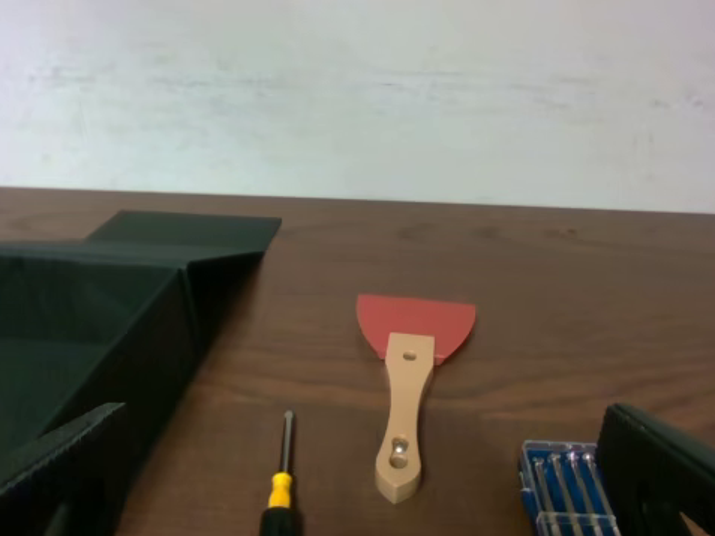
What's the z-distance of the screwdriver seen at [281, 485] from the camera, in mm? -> It's 254 mm away.
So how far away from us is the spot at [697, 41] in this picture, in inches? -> Approximately 18.3 in.
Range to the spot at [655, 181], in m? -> Close to 0.545 m.
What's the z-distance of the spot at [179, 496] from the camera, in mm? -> 263 mm or so.
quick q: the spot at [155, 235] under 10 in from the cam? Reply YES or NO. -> NO
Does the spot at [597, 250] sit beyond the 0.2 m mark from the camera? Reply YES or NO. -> YES
